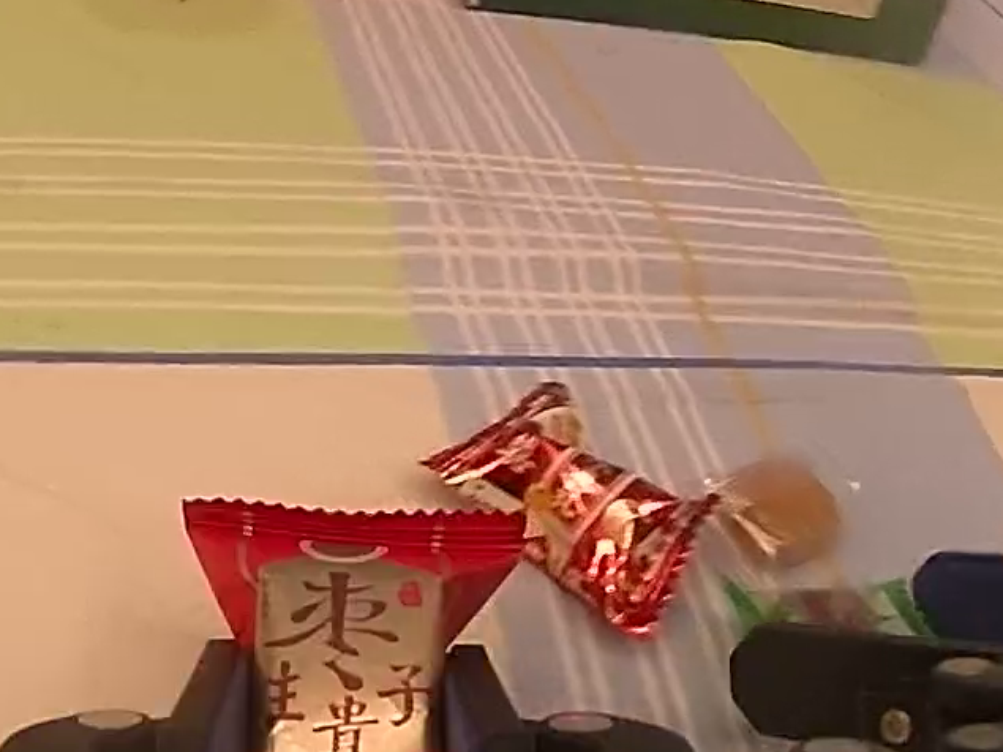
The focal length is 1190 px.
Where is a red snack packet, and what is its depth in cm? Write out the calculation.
Position in the image: (605, 534)
Edge pixels: (481, 429), (680, 572)
Span in the image = sqrt((680 - 481)^2 + (572 - 429)^2) = 245 px
Physical span: about 4.8 cm
Depth = focal length * physical span / span in the image = 1190 * 4.8 / 245 = 23.3 cm
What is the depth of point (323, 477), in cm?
23.1
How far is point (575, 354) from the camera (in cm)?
26.9
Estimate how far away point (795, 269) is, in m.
0.309
